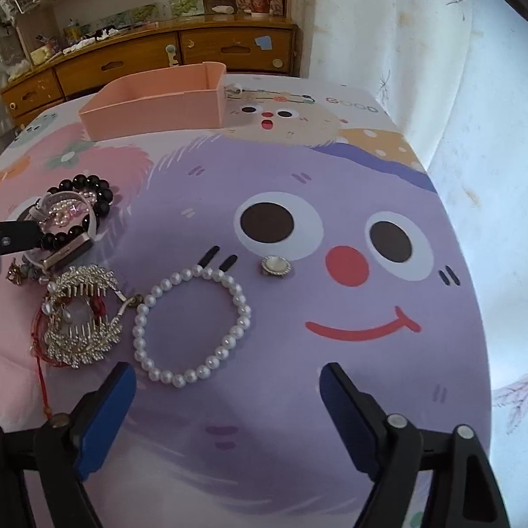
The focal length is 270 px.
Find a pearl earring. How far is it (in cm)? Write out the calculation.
Pixel: (275, 265)
Opposite edges: (260, 265), (291, 267)
Size in pixels = √((291 - 260)² + (267 - 265)²) = 31 px
Physical size ≈ 2.0 cm
Depth = focal length × physical size / size in pixels = 270 × 2.0 / 31 = 17.4 cm
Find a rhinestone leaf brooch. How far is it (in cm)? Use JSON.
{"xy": [82, 314], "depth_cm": 16.7}
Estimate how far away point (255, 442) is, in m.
0.13
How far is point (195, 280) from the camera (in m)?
0.18
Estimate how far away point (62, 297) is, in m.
0.16
